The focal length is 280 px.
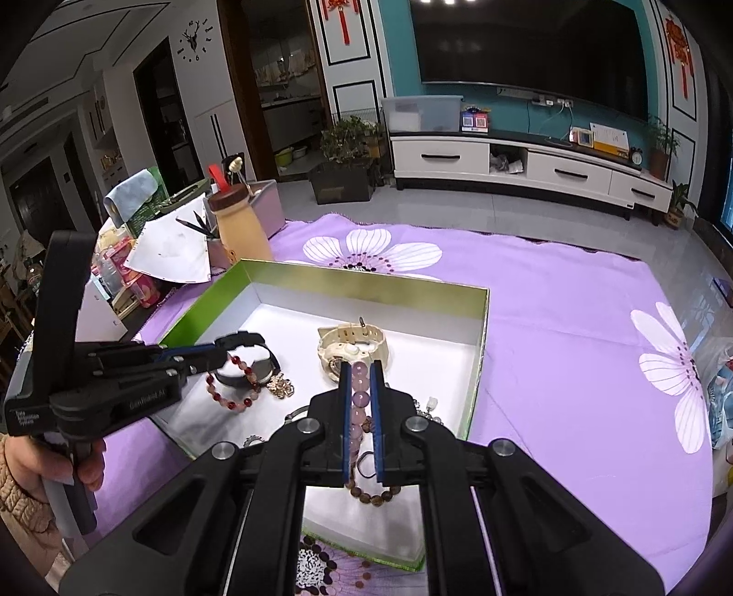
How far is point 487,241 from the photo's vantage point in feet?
1.320

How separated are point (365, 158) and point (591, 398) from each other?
72.27 inches

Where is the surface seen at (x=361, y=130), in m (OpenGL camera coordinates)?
(-0.009, 1.127, -1.662)

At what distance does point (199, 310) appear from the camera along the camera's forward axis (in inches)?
10.63

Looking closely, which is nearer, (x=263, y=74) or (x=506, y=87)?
(x=506, y=87)

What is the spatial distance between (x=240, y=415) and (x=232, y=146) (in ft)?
9.253

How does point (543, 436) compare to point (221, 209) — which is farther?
point (221, 209)

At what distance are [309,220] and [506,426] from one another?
163.5 centimetres

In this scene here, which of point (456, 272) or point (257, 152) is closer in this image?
point (456, 272)

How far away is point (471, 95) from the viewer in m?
1.410

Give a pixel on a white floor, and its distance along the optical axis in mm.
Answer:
(285, 330), 317 mm

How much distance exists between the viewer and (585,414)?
177 millimetres

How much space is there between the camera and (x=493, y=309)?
0.295m

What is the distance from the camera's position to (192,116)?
2103 millimetres

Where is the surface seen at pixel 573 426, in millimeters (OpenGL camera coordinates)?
(183, -111, -174)

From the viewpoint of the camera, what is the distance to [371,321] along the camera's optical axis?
29.3 centimetres

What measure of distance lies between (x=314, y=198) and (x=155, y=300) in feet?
5.566

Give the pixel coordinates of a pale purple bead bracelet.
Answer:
(358, 399)

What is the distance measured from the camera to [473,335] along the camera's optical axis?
0.251m
